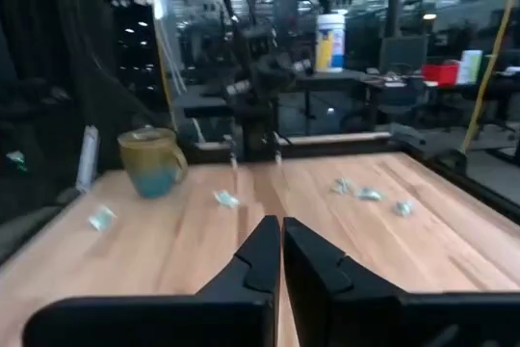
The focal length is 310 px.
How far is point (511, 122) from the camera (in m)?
3.28
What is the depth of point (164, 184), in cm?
58.0
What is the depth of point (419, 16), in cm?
347.3
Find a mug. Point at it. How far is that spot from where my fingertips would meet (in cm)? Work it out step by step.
Where the fingertips would meet: at (285, 228), depth ≈ 10.9 cm
Mug: at (154, 160), depth ≈ 55.0 cm
Ahead = object depth - fingertip depth = 55.0 - 10.9 = 44.1 cm
Right of the fingertips ≈ -18.8 cm
Down from the fingertips ≈ -4.3 cm
Total distance = √(ahead² + right² + down²) = √(44.1² + (-18.8)² + (-4.3)²) = 48.1 cm
